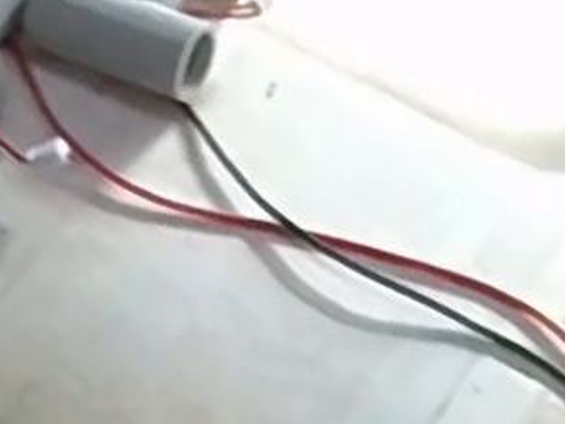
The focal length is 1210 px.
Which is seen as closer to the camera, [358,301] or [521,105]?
[358,301]

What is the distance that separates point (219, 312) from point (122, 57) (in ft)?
0.396

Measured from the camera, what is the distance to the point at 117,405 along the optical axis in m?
0.412

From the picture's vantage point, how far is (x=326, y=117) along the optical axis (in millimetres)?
500

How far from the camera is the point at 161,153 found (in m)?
0.480

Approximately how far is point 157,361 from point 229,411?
0.030 metres

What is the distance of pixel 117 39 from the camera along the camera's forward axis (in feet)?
1.605

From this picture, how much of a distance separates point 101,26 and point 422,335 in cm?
17.9

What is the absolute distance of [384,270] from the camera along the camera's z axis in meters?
0.456

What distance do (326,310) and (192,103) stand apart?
0.108 metres

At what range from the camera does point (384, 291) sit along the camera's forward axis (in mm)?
450

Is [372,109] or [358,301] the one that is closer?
[358,301]

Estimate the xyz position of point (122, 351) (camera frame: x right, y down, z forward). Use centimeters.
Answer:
(-5.6, 4.9, 42.3)

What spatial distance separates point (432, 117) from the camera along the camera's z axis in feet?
1.653

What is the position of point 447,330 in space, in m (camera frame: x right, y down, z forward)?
(0.058, 0.041, 0.440)

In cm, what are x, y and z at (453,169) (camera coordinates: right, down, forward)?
(6.7, -1.7, 48.8)

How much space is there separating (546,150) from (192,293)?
0.157 meters

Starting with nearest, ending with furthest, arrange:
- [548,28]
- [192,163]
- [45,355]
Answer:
[45,355], [192,163], [548,28]

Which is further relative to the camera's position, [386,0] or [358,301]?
[386,0]

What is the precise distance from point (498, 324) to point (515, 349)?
0.47 inches

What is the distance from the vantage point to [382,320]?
0.440 m

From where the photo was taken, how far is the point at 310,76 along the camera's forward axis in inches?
20.00

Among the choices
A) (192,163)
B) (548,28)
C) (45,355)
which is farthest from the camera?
(548,28)
